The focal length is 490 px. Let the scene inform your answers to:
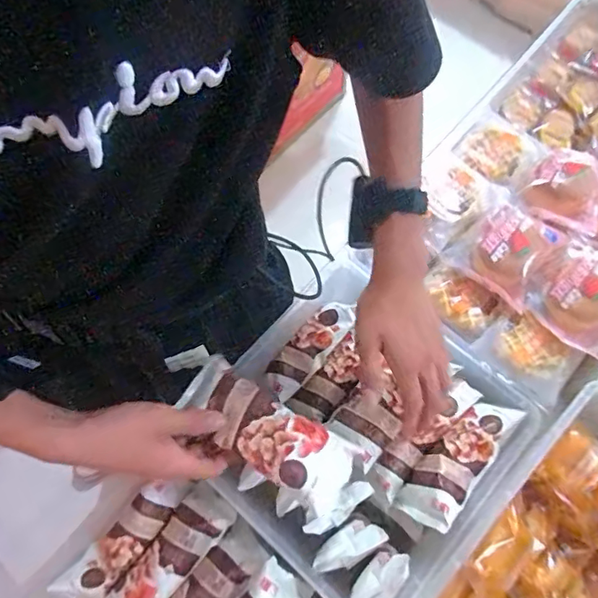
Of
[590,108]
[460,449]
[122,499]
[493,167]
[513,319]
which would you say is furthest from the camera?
[122,499]

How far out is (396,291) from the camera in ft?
1.453

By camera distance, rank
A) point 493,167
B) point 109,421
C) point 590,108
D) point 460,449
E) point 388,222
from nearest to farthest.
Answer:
point 109,421 → point 388,222 → point 460,449 → point 493,167 → point 590,108

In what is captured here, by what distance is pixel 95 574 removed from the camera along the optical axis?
511 mm

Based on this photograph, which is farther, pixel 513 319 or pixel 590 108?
pixel 590 108

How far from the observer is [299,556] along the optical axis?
497 millimetres

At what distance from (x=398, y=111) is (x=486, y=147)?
284 millimetres

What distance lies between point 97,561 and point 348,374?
0.335m

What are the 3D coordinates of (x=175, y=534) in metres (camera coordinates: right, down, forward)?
(-0.130, 0.247, 0.520)

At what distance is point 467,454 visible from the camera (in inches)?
20.31

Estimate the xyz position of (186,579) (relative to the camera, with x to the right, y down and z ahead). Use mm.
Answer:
(-115, 287, 506)

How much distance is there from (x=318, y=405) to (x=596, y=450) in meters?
0.286

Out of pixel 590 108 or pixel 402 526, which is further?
pixel 590 108

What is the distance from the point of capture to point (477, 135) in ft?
2.160

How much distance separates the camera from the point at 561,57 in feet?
2.435

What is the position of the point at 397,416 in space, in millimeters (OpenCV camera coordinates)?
(105, 125, 527)

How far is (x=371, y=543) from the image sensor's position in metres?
0.478

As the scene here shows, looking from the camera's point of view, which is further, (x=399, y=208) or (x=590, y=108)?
(x=590, y=108)

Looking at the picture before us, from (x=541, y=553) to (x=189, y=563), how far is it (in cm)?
35.6

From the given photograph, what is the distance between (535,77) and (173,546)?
78.6 centimetres

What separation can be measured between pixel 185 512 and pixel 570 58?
2.717 feet

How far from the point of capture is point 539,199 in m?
0.624

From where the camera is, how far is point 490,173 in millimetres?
637
